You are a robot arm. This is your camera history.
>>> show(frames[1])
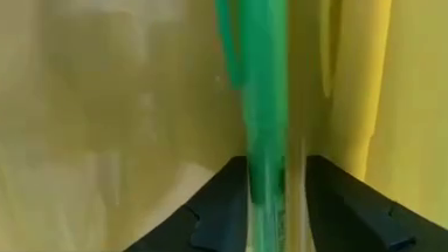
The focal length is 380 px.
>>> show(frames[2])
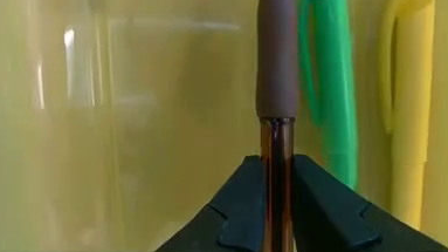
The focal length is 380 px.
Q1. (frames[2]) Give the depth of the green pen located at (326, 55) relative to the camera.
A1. 11.6 centimeters.

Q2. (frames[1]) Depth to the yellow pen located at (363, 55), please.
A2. 9.1 centimeters.

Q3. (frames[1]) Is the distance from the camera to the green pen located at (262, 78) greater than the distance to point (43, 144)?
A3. No

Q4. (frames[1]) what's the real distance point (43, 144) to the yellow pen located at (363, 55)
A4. About 8.9 centimeters apart.

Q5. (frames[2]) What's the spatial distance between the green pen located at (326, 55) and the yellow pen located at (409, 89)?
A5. Approximately 3.3 centimeters.

